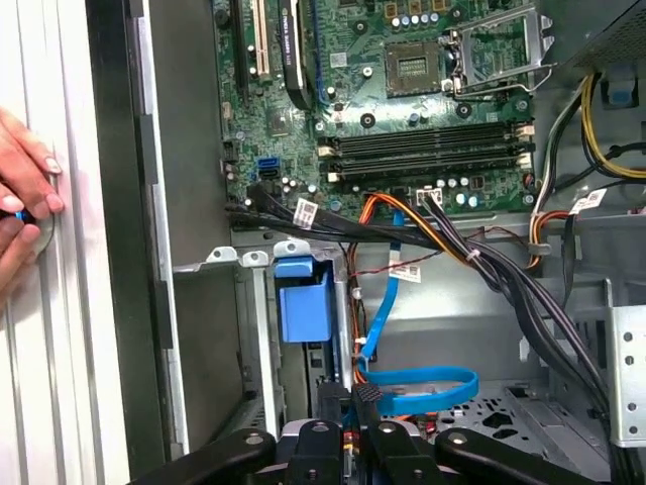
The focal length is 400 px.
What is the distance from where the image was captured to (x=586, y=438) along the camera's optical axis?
252mm

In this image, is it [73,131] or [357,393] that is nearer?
[357,393]

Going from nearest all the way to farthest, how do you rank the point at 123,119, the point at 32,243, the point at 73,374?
the point at 123,119 → the point at 32,243 → the point at 73,374

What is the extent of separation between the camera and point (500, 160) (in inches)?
11.72

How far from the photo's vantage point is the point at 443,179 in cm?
31.0

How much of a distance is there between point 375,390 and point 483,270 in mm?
138

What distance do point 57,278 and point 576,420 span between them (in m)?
0.450

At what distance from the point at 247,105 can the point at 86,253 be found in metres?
0.208

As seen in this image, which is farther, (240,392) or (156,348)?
(240,392)

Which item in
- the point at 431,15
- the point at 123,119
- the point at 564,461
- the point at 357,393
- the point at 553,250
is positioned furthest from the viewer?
the point at 431,15

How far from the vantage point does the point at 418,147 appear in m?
0.309

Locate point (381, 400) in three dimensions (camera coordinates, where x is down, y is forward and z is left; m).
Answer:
(0.062, 0.160, -0.024)

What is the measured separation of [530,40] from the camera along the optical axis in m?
0.288

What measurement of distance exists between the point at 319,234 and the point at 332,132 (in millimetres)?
102

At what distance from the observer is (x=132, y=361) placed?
0.594 ft

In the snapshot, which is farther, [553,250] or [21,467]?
[21,467]

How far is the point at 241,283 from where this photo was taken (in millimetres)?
350

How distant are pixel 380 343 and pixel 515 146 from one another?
0.189 meters

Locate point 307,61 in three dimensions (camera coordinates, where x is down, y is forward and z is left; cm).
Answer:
(-12.3, 26.4, 0.9)

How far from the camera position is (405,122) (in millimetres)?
318

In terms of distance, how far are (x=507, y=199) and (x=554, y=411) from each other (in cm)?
16.2

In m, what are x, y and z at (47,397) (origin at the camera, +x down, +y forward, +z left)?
(0.145, 0.382, 0.263)

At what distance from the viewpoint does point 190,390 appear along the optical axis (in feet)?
0.773
